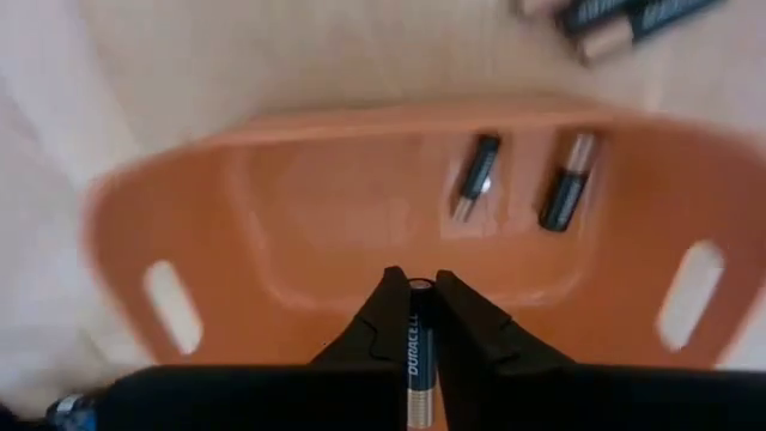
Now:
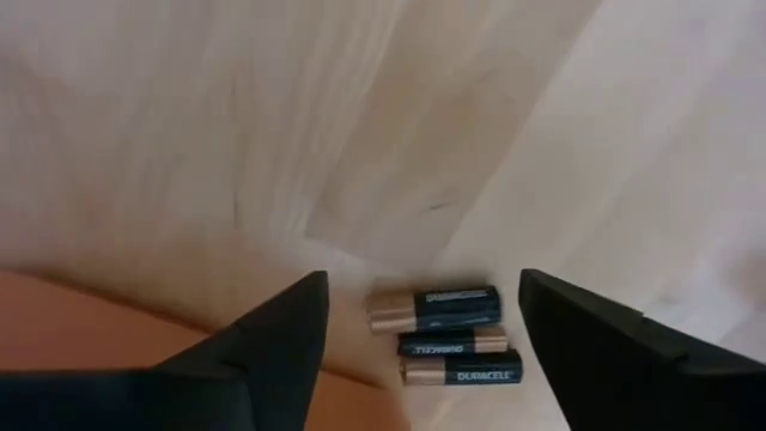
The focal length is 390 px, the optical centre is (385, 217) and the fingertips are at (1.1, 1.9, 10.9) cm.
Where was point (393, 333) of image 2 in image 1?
[547, 14]
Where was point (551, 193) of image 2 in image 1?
out of view
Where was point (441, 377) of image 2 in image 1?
[627, 36]
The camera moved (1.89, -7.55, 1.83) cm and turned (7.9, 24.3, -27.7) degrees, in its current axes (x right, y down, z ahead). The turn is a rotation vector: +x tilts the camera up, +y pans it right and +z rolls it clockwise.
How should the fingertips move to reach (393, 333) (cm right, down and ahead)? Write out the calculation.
Same point in image 1: (547, 14)
Lens distortion: small
Without the rotation = (547, 14) rotated by (-7.9, -24.3, 27.7) degrees = (427, 141)
Shift in y = 141 - 333 = -192 px
Pixels from centre = 141 - 217 = -76 px
Depth = (focal length * move down - pixels from centre * move ahead) / shift = (390 * (-7.55) - (-76) * 1.83) / (-192) = (-2944.5 - (-139.08)) / (-192) = -2805.42 / (-192) = 14.6 cm
Right of the camera = (x - centre x) * depth / focal length = (393 - 385) * 14.6 / 390 = 0.3 cm
Down from the camera = (y - centre y) * depth / focal length = (333 - 217) * 14.6 / 390 = 4.3 cm
Offset = (right, down, depth) - fingertips = (0.3, 4.3, 14.6) - (1.1, 1.9, 10.9) = (-0.8, 2.4, 3.7) cm
Between the fingers? no
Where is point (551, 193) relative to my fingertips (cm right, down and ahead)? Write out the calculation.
Same point in image 1: out of view, so can't triangulate
Estimated depth: about 13.1 cm
Right of the camera = (x - centre x) * depth / focal length = (551 - 385) * 13.1 / 390 = 5.6 cm
Down from the camera = (y - centre y) * depth / focal length = (193 - 217) * 13.1 / 390 = -0.8 cm
Offset = (right, down, depth) - fingertips = (5.6, -0.8, 13.1) - (1.1, 1.9, 10.9) = (4.5, -2.7, 2.2) cm
Between the fingers? no
